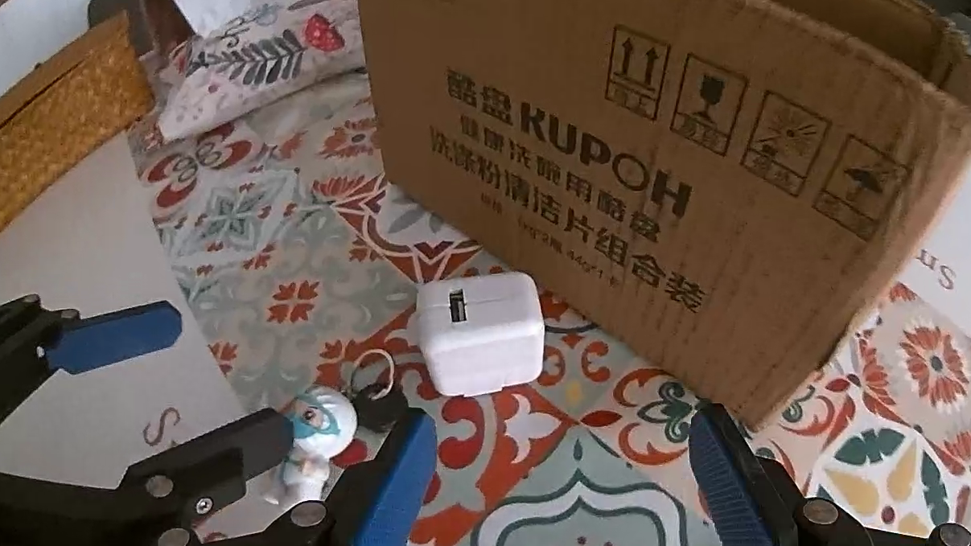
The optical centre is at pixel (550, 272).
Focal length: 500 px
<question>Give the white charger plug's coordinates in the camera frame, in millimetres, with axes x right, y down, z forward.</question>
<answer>(-27, 13, 165)</answer>
